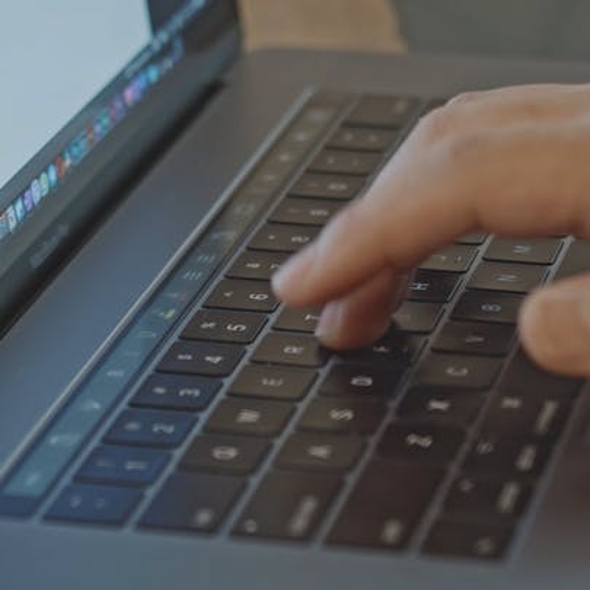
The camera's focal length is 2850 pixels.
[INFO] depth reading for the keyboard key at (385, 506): 0.590 metres
